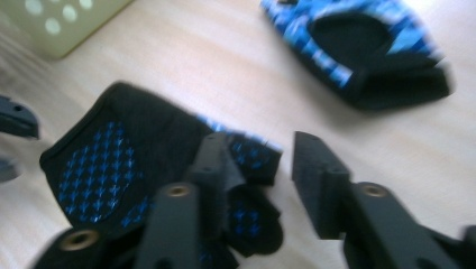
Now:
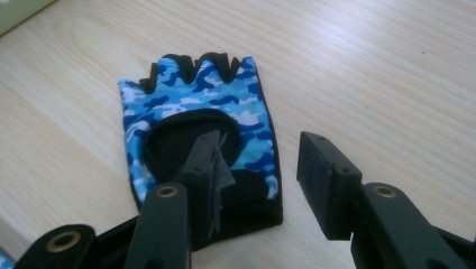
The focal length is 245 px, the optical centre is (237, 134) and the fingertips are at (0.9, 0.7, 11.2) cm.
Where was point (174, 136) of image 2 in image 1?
[330, 30]
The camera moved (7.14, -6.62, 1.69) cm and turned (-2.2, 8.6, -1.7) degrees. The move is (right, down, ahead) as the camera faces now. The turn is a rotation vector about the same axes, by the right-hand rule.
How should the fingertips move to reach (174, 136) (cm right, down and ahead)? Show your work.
Match in image 1: (330, 30)
Lens distortion: small
Corrected for the turn = (330, 30) rotated by (2.2, -8.6, 1.7) degrees = (294, 26)
Shift in x = 294 - 174 = 120 px
Pixels from centre = 294 - 237 = 57 px
Depth = (focal length × move right - pixels from centre × move ahead) / shift = (245 × 7.14 - 57 × 1.69) / 120 = (1749.3 - 96.33) / 120 = 1652.97 / 120 = 13.8 cm
Right of the camera = (x - centre x) × depth / focal length = (174 - 237) × 13.8 / 245 = -3.5 cm
Down from the camera = (y - centre y) × depth / focal length = (136 - 134) × 13.8 / 245 = 0.1 cm
From the fingertips = (right, down, depth) - fingertips = (-3.5, 0.1, 13.8) - (0.9, 0.7, 11.2) = (-4.4, -0.6, 2.6) cm
Would the fingertips close on that exact spot? no
